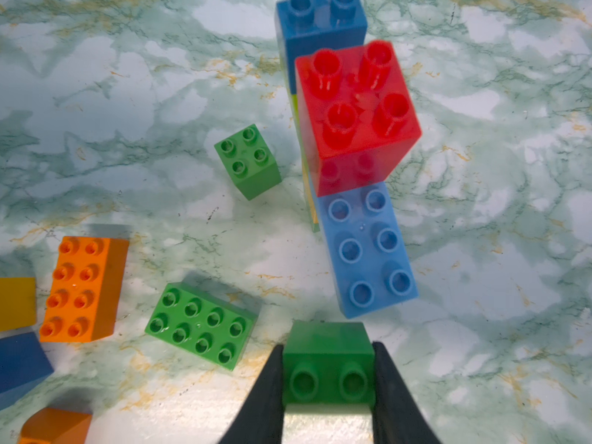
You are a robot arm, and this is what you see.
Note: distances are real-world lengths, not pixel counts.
Can you measure the spot at pixel (384, 90) to the spot at pixel (430, 204)? 156 mm
the depth at the spot at pixel (430, 204)? 201 mm
What's the z-distance of the spot at pixel (384, 90) from the camera? 74 mm
How far back is the spot at pixel (457, 413) relative to the spot at pixel (379, 248), as seen by the camera? 74 mm
What's the distance from my viewpoint to the spot at pixel (357, 227)? 103 mm
Checking: how far is the spot at pixel (337, 167) from my camera right now? 81 mm
Does the spot at pixel (265, 33) lie beyond 100 mm of the camera? yep
